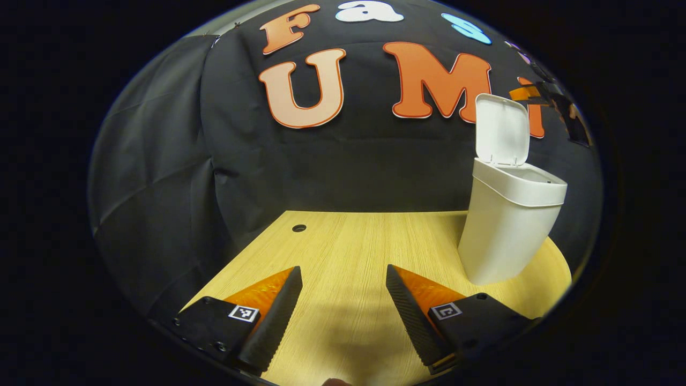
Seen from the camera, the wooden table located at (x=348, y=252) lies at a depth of 45.5 cm.
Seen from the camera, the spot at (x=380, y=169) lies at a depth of 52.1 cm.
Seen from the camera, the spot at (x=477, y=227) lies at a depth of 28.7 cm.
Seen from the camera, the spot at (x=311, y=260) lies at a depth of 43.2 cm.
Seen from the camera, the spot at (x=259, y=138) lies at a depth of 50.4 cm.
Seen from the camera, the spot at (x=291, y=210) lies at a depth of 68.0 cm.
